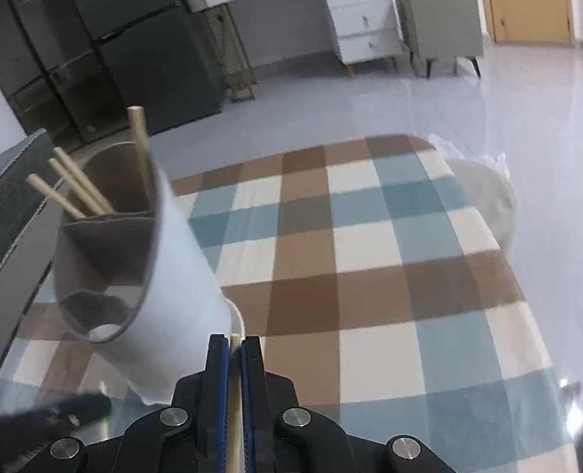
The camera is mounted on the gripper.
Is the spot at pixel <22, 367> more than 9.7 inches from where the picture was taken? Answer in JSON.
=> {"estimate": true}
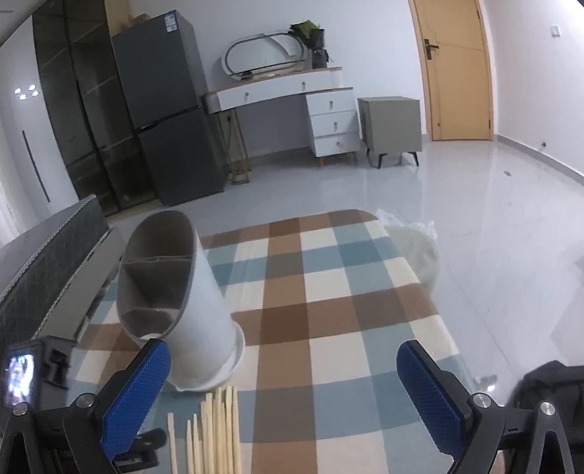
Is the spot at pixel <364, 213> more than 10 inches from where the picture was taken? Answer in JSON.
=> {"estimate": true}
